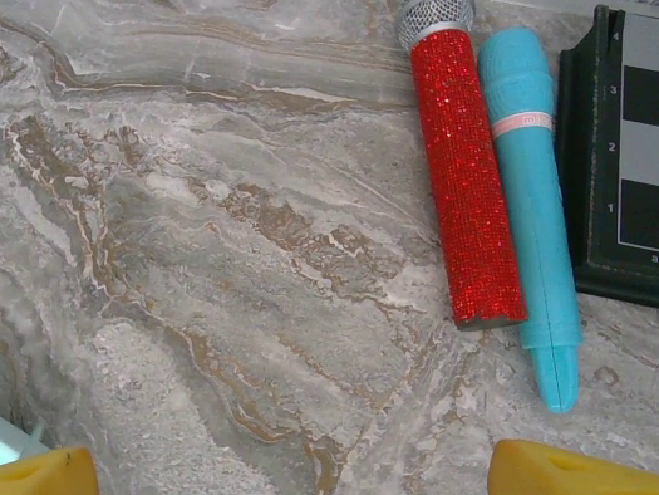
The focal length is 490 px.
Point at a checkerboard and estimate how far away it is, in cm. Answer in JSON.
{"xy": [638, 158], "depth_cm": 28.4}
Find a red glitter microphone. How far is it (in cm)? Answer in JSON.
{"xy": [462, 170], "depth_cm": 28.9}
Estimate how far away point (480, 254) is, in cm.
27.6
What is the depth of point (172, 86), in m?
0.342
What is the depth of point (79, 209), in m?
0.318
